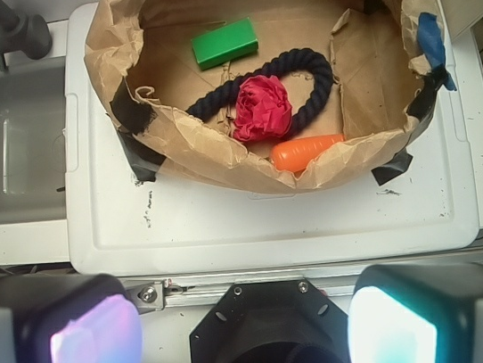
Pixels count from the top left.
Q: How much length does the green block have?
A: 62 mm.
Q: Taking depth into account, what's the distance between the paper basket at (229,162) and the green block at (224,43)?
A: 176 mm.
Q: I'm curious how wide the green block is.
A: 33 mm.
